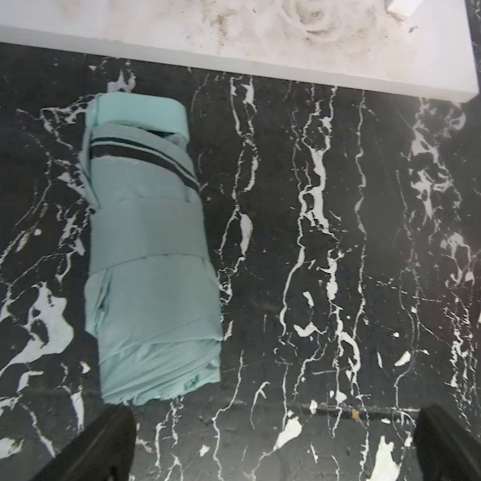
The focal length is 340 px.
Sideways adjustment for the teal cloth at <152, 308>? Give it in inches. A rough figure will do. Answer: 2 inches left
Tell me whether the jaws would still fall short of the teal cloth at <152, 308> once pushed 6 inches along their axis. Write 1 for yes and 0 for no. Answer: 0
